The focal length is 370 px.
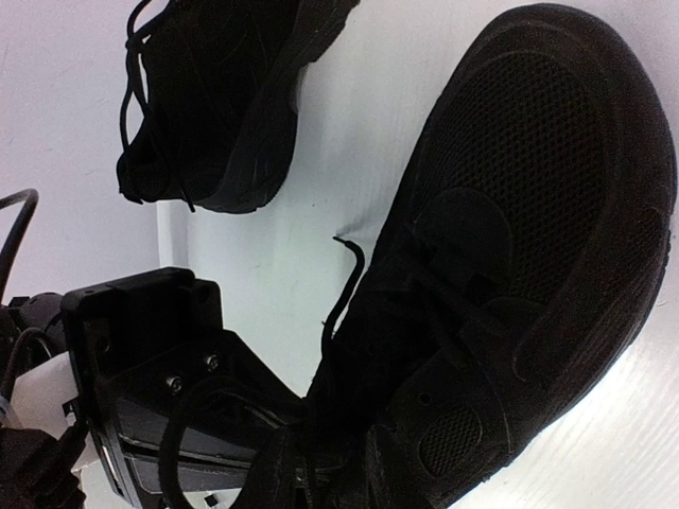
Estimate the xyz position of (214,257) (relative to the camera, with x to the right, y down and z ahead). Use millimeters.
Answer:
(-134, 2, 405)

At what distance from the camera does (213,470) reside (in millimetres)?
102

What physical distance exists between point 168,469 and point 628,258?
0.139 m

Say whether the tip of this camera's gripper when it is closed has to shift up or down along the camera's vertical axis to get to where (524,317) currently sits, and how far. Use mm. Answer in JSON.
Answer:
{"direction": "up", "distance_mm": 35}

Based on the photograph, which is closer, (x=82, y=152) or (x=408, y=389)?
(x=408, y=389)

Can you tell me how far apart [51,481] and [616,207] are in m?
0.171

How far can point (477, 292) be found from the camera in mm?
90

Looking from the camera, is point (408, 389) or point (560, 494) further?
point (560, 494)

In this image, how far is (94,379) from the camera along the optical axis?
0.362 ft

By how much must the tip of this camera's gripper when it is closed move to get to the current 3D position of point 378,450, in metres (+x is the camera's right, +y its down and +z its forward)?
(0.010, -0.002, -0.011)

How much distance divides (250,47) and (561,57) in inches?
6.52

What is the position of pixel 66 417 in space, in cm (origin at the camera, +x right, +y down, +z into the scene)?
(-10.3, 6.3, 10.6)

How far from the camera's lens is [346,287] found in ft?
0.774

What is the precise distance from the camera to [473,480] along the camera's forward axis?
10.7 cm

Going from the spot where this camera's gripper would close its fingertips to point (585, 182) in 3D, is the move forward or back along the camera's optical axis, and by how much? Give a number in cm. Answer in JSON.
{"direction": "back", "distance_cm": 2.3}

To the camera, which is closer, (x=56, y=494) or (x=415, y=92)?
(x=56, y=494)

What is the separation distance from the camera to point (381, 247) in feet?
0.400

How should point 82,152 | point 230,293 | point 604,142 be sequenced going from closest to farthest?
1. point 604,142
2. point 230,293
3. point 82,152

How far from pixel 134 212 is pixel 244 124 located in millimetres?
454

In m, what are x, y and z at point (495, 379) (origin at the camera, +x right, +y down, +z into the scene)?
(0.046, 0.034, 0.091)

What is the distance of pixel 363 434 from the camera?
0.356 feet

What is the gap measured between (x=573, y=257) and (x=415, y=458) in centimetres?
7.6

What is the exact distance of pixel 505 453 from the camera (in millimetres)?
101

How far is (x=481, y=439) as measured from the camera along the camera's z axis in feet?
0.317

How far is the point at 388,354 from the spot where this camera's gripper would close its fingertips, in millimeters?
29

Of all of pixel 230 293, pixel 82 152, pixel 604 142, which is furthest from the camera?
pixel 82 152

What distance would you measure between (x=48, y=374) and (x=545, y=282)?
0.539ft
